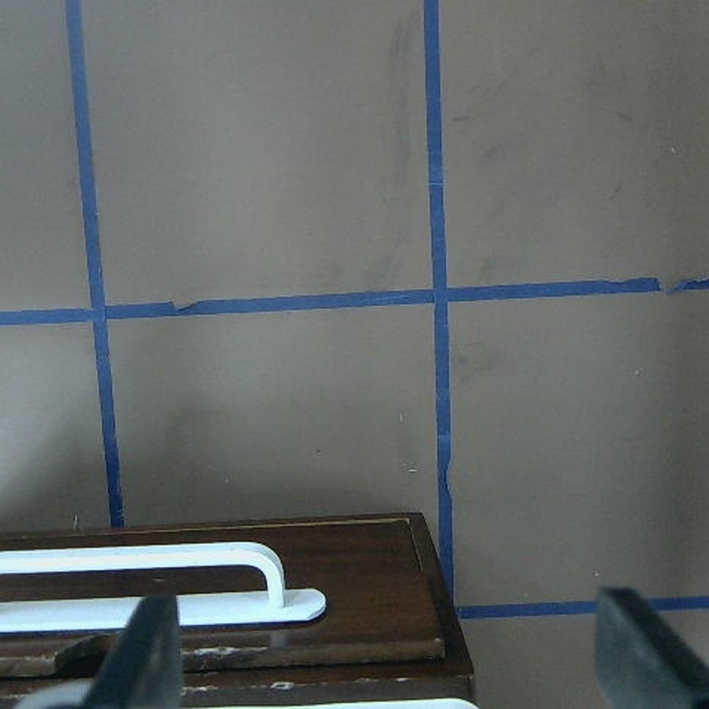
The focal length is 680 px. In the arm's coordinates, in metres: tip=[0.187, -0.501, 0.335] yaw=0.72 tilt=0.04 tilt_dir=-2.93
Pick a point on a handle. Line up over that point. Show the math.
Handle: at (117, 556)
Where the gripper would land: (365, 400)
Offset right in the picture ≈ -0.126 m
Offset up in the picture ≈ -0.052 m
Picture right, in the arm's axes = (cos(yaw), sin(yaw)) = (cos(0.72), sin(0.72)) = (0.752, 0.659)
Picture up, in the arm's axes = (-sin(yaw), cos(yaw)) = (-0.659, 0.752)
Move = offset right × picture right + offset up × picture up = -0.126 × (0.752, 0.659) + (-0.052) × (-0.659, 0.752) = (-0.060, -0.122) m
New position = tip + move = (0.187, -0.501) + (-0.060, -0.122) = (0.127, -0.623) m
Distance to move = √((-0.060)² + (-0.122)²) = 0.136 m
Lined up already (within 0.02 m)? 0.136 ≥ 0.02, so no
